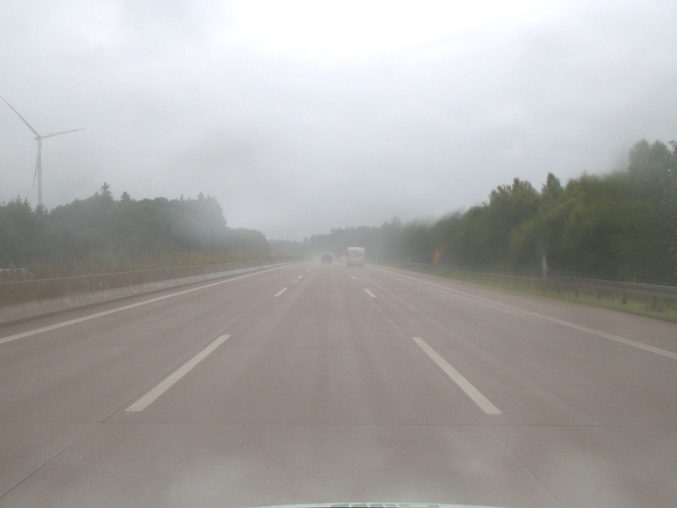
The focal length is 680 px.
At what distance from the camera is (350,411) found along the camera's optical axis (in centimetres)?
666

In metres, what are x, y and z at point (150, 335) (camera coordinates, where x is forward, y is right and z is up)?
(12.55, -3.42, -1.43)

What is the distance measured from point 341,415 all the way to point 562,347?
606cm

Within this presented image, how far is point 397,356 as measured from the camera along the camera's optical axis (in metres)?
10.0

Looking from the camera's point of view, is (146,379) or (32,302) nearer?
(146,379)

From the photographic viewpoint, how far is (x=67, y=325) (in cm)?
1415

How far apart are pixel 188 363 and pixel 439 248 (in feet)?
181

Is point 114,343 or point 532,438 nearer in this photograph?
point 532,438

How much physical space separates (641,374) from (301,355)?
473 cm

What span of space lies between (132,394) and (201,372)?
5.02ft

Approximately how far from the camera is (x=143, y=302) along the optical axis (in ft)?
66.6

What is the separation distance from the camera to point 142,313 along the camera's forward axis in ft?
55.4

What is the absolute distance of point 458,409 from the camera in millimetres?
6673

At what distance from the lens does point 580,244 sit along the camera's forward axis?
63797 millimetres

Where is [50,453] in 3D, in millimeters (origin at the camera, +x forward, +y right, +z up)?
(5171, -2158, -1427)

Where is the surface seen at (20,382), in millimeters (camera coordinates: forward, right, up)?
(8150, -3755, -1445)

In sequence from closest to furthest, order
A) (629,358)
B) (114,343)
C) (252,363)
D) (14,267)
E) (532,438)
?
(532,438), (252,363), (629,358), (114,343), (14,267)

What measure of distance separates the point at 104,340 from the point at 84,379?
3.84 m

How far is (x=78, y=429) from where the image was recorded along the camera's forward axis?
5.89 metres

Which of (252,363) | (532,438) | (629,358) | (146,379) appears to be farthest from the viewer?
(629,358)

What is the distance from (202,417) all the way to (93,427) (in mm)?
1003

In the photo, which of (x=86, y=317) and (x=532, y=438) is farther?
(x=86, y=317)

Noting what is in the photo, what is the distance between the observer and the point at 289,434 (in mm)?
5702
